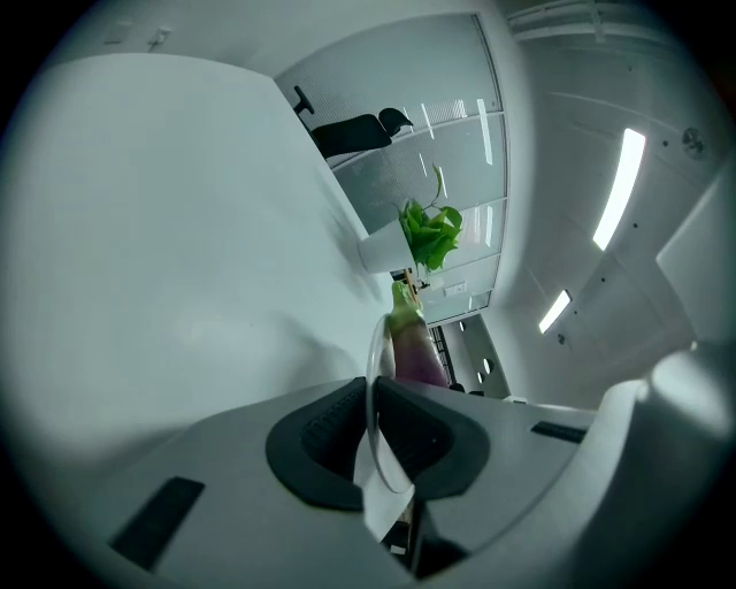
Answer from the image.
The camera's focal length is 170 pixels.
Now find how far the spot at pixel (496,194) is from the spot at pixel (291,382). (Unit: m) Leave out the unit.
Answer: 2.74
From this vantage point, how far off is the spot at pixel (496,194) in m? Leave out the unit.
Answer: 1.80
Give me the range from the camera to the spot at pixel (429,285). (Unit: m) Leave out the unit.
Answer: 2.15
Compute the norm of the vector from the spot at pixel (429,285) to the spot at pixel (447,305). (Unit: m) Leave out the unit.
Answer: 1.88
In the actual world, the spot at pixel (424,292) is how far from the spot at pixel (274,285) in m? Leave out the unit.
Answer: 3.39
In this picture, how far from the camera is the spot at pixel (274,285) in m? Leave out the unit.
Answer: 0.12
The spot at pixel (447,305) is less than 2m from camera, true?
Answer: no
